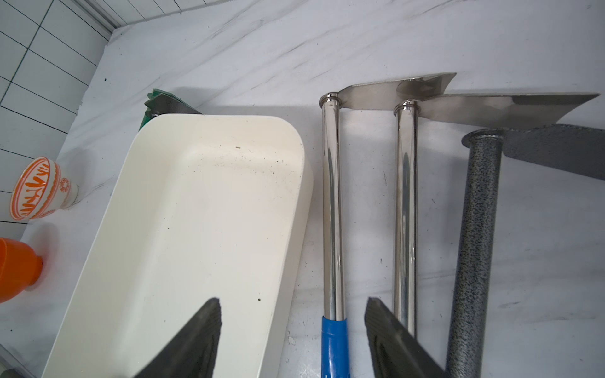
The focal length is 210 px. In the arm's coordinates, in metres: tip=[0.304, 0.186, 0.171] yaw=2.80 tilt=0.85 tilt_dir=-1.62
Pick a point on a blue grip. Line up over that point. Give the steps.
Blue grip: pixel (335, 335)
Going straight down, the gripper lands at: (337, 288)
Offset right in the picture ≈ -0.005 m
Offset up in the picture ≈ -0.039 m
Picture right, in the arm's axes = (cos(yaw), sin(yaw)) = (cos(2.80), sin(2.80)) = (-0.942, 0.335)
Picture up, in the arm's axes = (-sin(yaw), cos(yaw)) = (-0.335, -0.942)
Move = offset right * picture right + offset up * picture up = -0.005 * (-0.942, 0.335) + (-0.039) * (-0.335, -0.942) = (0.018, 0.035) m
Goal = tip + move = (0.304, 0.186) + (0.018, 0.035) = (0.322, 0.221) m
Length of the move = sqrt(0.018^2 + 0.035^2) = 0.039 m
Lined up before moving (within 0.02 m)? 0.039 >= 0.02, so no
